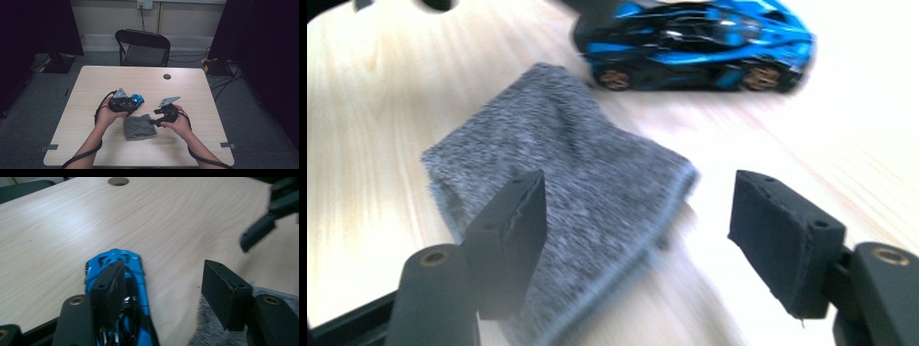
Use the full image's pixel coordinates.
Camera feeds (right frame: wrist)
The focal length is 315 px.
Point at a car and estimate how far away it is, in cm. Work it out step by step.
Location: (697, 36)
Edge pixels: (578, 46), (814, 46)
Apparent span = 814 − 578 = 236 px
Physical span ≈ 14.4 cm
Distance from the camera = focal length × physical span ÷ apparent span = 315 × 14.4 ÷ 236 = 19.2 cm
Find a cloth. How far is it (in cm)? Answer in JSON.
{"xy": [574, 166], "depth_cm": 18.2}
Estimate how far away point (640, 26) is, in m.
0.199
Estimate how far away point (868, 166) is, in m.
0.159
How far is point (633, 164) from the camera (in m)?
0.171
